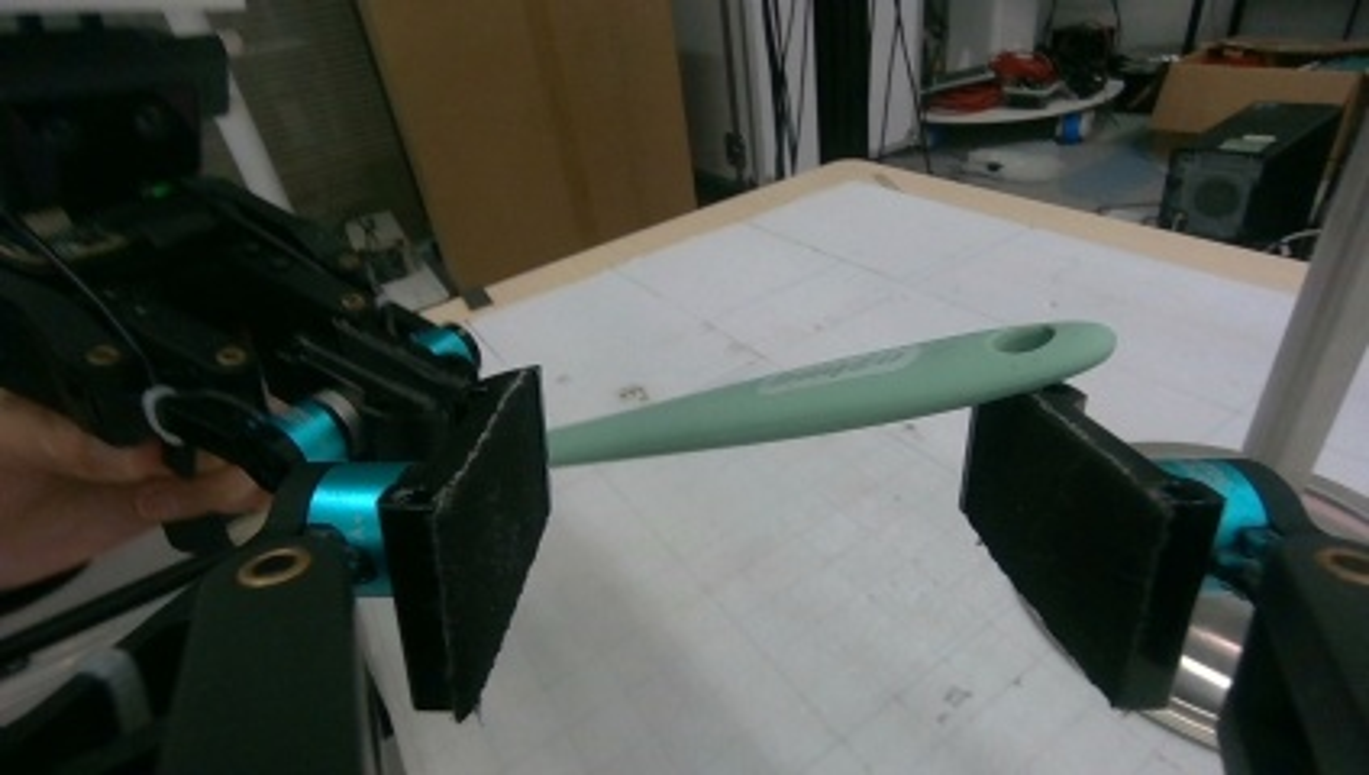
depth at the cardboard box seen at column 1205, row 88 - 2.253 m
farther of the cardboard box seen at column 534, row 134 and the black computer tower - the cardboard box
